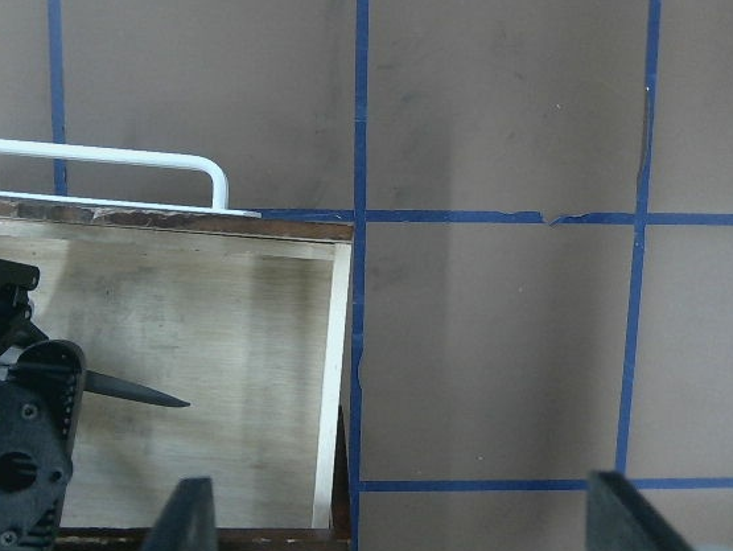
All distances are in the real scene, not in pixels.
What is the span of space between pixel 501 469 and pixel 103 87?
1.537 feet

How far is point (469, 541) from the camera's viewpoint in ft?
1.84

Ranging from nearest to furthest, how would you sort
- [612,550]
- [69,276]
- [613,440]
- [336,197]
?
[612,550]
[69,276]
[336,197]
[613,440]

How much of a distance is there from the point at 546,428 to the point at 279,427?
26.5cm

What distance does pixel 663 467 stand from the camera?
560 mm

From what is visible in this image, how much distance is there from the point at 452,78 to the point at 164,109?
0.773 ft

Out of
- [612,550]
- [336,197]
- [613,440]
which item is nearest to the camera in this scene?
[612,550]

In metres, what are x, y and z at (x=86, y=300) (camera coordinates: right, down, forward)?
(-0.178, 0.016, 0.385)

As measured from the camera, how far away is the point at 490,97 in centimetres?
50.0

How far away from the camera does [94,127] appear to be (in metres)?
0.49

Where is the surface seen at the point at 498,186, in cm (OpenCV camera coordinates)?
(11.1, -7.4, 51.2)

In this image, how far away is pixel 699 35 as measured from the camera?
501mm

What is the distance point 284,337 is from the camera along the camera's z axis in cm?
39.4

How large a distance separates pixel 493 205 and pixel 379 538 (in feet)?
1.03

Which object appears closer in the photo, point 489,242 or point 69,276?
point 69,276

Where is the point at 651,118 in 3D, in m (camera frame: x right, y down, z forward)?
(0.238, -0.131, 0.510)

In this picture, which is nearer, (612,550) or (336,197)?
(612,550)

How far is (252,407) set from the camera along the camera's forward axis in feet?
1.30

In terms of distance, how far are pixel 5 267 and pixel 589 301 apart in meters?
0.44

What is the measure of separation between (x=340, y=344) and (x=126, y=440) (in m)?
0.15

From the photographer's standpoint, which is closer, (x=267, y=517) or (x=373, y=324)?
(x=267, y=517)

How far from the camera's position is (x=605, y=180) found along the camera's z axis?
0.52 m

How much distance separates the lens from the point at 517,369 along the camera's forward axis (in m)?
0.54
